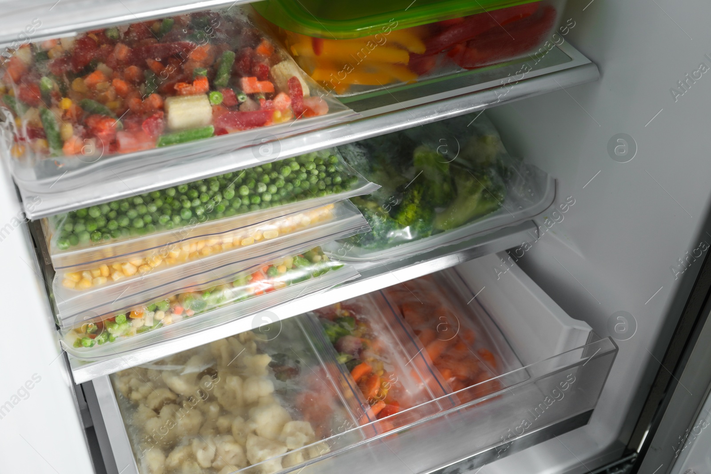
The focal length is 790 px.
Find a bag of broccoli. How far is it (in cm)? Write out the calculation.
Location: (439, 182)
Edges: (351, 199), (541, 171)
Span in the image = sqrt((541 - 351)**2 + (199 - 171)**2) = 192 px
Real span ~ 15.6 cm
Depth = focal length * real span / span in the image = 790 * 15.6 / 192 = 64.2 cm
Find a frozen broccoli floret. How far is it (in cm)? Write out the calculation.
Location: (471, 200)
Edges: (435, 228), (498, 180)
Span in the image = sqrt((498 - 435)**2 + (228 - 180)**2) = 79 px
Real span ~ 6.5 cm
Depth = focal length * real span / span in the image = 790 * 6.5 / 79 = 65.0 cm
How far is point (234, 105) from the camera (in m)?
0.489
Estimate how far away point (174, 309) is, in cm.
53.8
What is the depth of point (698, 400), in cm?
55.5
